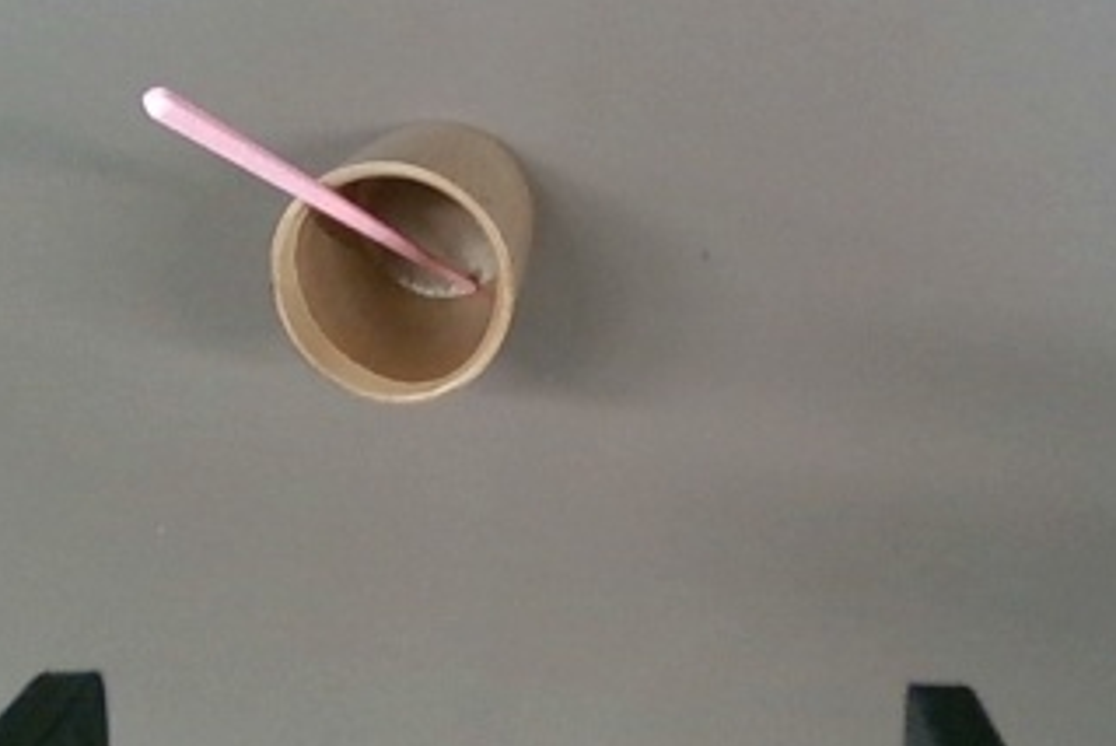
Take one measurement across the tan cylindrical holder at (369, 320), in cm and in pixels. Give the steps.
Real span ≈ 8.5 cm
Edges: (274, 262), (526, 262)
Span in the image = 526 − 274 = 252 px
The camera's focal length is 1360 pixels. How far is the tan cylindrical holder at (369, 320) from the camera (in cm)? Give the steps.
Distance from the camera = focal length × real span / span in the image = 1360 × 8.5 / 252 = 45.9 cm
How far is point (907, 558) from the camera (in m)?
0.599
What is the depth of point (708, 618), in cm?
60.5
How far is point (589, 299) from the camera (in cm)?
57.8
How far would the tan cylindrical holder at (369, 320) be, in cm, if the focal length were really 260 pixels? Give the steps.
Distance from the camera = focal length × real span / span in the image = 260 × 8.5 / 252 = 8.8 cm
